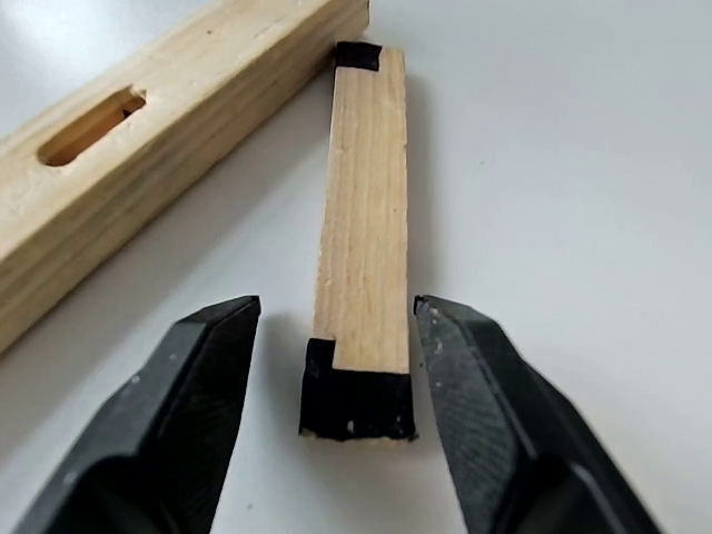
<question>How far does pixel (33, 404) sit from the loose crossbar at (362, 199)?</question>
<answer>10.3 centimetres</answer>
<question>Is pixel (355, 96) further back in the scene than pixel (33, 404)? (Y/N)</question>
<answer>Y</answer>
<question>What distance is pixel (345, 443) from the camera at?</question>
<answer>8.7 centimetres</answer>
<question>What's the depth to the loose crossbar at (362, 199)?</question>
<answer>10.3 centimetres</answer>
